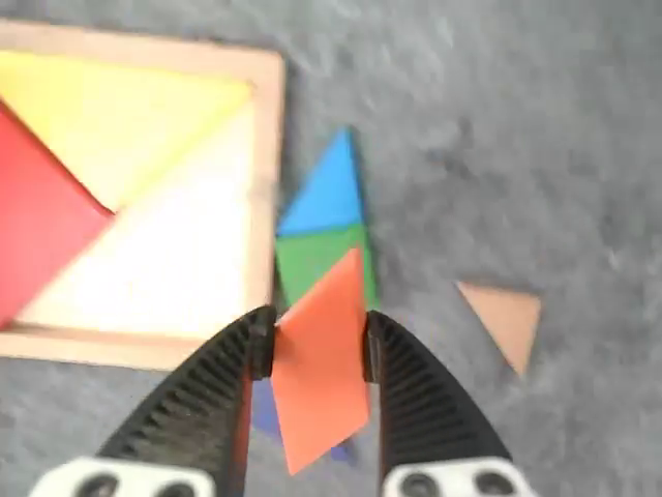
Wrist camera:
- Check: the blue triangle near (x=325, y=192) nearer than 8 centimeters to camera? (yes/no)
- No.
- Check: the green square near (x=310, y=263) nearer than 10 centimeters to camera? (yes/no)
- No.
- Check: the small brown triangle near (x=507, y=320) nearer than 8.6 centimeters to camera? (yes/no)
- No.
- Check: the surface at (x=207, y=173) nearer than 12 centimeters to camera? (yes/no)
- No.
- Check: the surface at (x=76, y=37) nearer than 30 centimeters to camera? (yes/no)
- Yes.
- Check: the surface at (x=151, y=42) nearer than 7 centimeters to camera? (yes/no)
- No.
